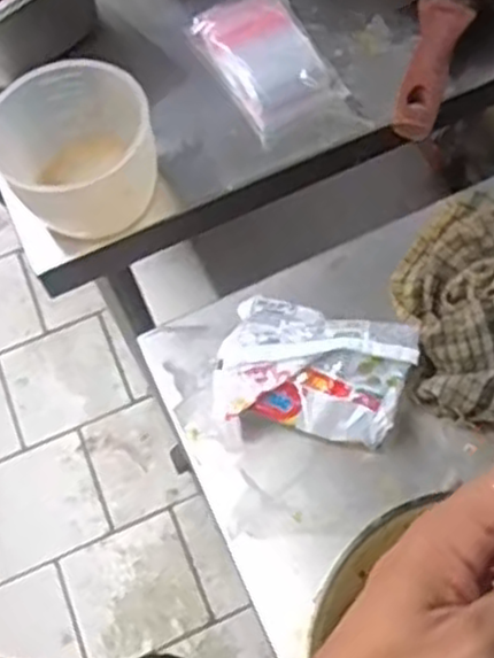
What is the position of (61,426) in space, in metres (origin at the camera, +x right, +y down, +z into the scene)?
(-0.316, 0.166, 1.473)

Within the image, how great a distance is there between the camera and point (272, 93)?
69.9 centimetres

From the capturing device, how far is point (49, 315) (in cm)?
150.7

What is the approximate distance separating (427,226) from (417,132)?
74 mm

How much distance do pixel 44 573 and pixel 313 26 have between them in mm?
969

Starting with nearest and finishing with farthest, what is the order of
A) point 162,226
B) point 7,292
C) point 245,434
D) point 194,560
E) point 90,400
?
point 245,434, point 162,226, point 194,560, point 90,400, point 7,292

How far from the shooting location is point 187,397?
610 mm

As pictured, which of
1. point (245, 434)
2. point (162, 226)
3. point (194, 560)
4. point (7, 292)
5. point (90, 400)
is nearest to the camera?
point (245, 434)

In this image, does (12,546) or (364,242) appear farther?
(12,546)

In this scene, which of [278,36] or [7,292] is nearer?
[278,36]

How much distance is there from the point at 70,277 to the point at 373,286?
0.242 m

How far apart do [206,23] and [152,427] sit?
795 millimetres

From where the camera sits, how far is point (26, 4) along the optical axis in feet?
2.208

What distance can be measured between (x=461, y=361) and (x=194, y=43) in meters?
0.374

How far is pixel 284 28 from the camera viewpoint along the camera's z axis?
727mm

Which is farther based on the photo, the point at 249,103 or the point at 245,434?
the point at 249,103

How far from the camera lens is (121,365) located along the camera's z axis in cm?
146.5

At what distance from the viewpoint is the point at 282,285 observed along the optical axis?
0.648 m

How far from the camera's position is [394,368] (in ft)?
1.843

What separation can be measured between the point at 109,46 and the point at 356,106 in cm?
22.9

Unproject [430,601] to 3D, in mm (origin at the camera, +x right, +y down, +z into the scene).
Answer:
(61, 91, 282)

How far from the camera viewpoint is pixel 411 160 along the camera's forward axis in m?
1.357

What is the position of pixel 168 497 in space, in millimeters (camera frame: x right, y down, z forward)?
(-124, 268, 1366)
